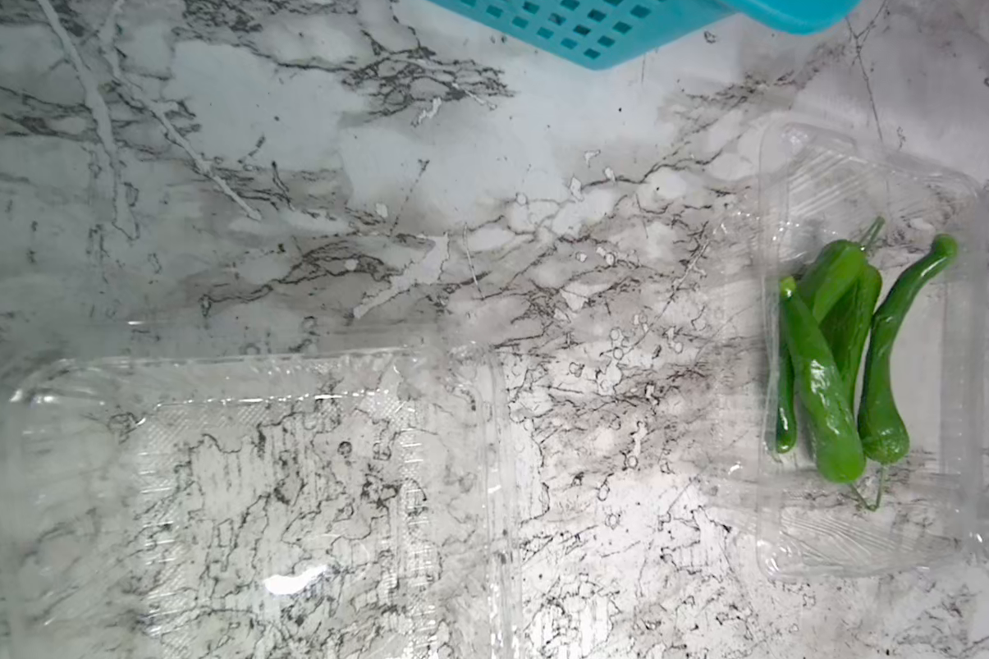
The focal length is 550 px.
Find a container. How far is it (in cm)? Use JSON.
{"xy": [235, 528], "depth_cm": 19.4}
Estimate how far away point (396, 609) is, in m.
0.213
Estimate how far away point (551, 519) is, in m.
0.236
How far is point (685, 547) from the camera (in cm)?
25.9
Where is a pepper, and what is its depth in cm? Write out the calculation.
Pixel: (831, 426)
Edge pixels: (792, 278), (846, 482)
Span in the image = sqrt((846 - 792)^2 + (482 - 278)^2) = 211 px
Real span: about 9.7 cm
Distance = focal length * real span / span in the image = 550 * 9.7 / 211 = 25.3 cm
